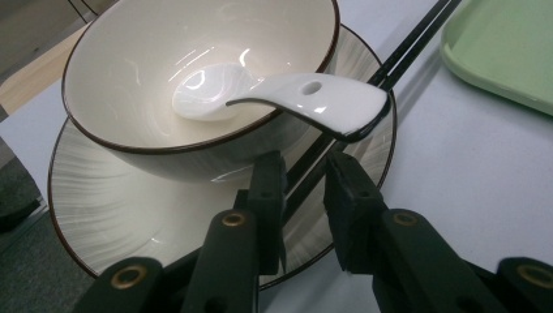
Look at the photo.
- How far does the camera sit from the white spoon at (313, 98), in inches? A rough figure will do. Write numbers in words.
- Three inches
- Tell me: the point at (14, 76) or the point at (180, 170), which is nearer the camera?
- The point at (180, 170)
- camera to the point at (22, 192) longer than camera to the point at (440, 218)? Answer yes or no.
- Yes
